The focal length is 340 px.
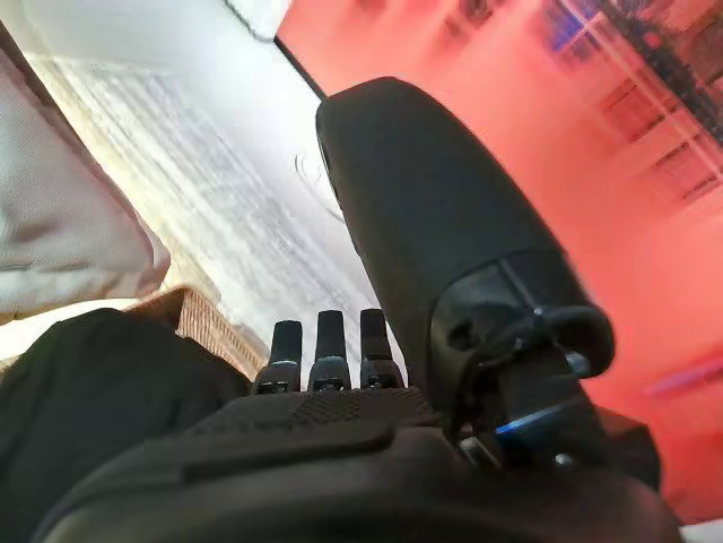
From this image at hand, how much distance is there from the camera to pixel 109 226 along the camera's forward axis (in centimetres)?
54.0

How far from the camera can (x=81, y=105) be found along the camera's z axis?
3.754 ft

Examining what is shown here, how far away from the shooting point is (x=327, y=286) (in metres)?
1.384

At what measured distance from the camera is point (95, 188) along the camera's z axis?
1.698 ft

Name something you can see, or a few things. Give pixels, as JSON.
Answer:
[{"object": "black garment", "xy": [103, 396]}]

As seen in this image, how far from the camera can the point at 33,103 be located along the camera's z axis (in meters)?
0.448

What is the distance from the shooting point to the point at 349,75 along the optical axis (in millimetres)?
2399
